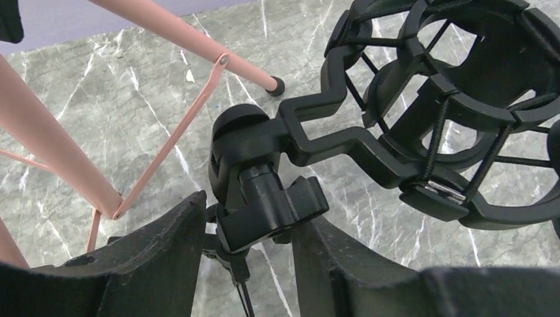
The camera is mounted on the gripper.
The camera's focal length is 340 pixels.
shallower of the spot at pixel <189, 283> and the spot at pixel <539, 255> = spot at pixel <189, 283>
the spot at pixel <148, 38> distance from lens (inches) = 15.3
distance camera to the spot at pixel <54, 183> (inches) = 11.9
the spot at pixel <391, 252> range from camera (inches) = 12.8
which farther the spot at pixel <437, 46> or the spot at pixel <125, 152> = spot at pixel <437, 46>
